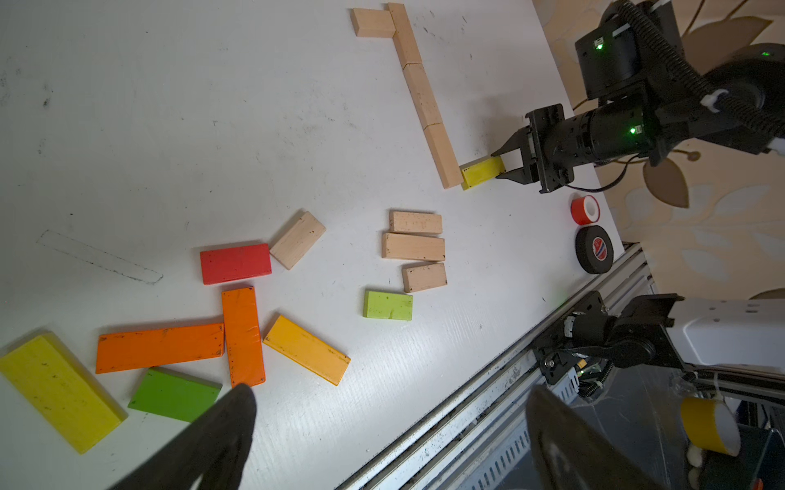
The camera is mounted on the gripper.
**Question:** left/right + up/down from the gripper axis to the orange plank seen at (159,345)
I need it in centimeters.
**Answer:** It's 20.0 cm to the left and 9.2 cm down.

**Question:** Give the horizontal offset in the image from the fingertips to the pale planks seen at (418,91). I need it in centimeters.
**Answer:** 4.1 cm to the right.

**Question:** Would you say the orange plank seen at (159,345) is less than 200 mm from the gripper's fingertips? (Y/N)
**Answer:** N.

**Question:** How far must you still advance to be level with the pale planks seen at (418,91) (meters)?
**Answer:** I'd say 0.389 m.

